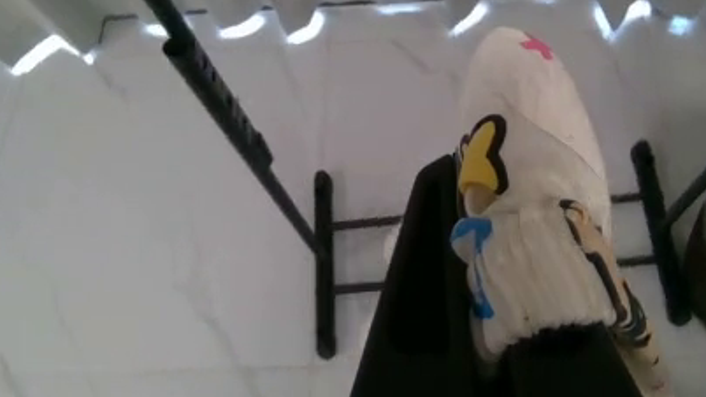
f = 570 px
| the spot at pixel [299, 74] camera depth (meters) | 1.44 |
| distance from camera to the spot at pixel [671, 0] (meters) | 1.29 |
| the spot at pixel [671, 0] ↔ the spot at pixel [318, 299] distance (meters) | 1.09 |
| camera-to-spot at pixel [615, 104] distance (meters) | 1.28 |
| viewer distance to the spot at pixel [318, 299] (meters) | 1.17 |
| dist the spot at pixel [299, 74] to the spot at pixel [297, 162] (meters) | 0.24 |
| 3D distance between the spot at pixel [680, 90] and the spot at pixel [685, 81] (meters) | 0.03 |
